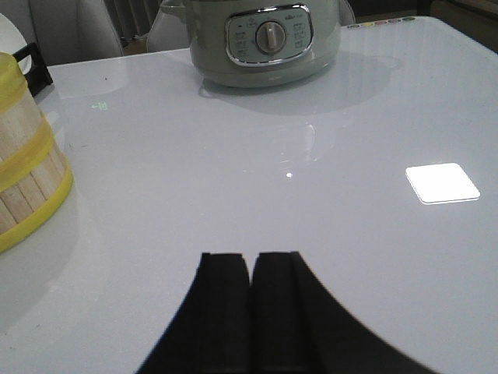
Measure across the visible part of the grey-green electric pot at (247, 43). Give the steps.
True span ≈ 22.8 cm
Edge pixels: (190, 43), (338, 43)
Span in pixels = 338 − 190 = 148 px
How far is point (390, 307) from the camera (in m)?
0.265
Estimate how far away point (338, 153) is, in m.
0.426
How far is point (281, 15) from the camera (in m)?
0.511
